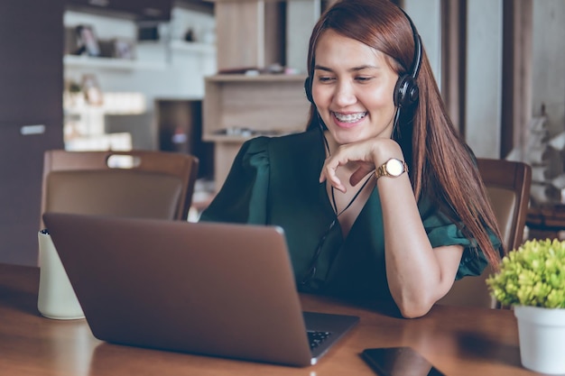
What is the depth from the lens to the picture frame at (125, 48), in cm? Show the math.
Edge pixels: (114, 48), (134, 48)
True size across the line of sight ≈ 20.2 cm
Size in pixels = 134 - 114 = 20 px
Focal length ≈ 780 px
Distance = focal length × true size / size in pixels = 780 × 20.2 / 20 = 787.8 cm
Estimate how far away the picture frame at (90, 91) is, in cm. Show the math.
Edge pixels: (87, 73), (96, 106)
True size across the line of sight ≈ 30.8 cm
Size in pixels = √((96 - 87)² + (106 - 73)²) = 34 px
Distance = focal length × true size / size in pixels = 780 × 30.8 / 34 = 706.6 cm
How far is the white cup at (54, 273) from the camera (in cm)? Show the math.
Edge pixels: (40, 230), (79, 319)
True size across the line of sight ≈ 14.7 cm
Size in pixels = √((79 - 40)² + (319 - 230)²) = 97 px
Distance = focal length × true size / size in pixels = 780 × 14.7 / 97 = 118.2 cm
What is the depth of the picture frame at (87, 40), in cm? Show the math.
Edge pixels: (87, 25), (87, 55)
True size across the line of sight ≈ 26.9 cm
Size in pixels = 55 - 25 = 30 px
Distance = focal length × true size / size in pixels = 780 × 26.9 / 30 = 699.4 cm
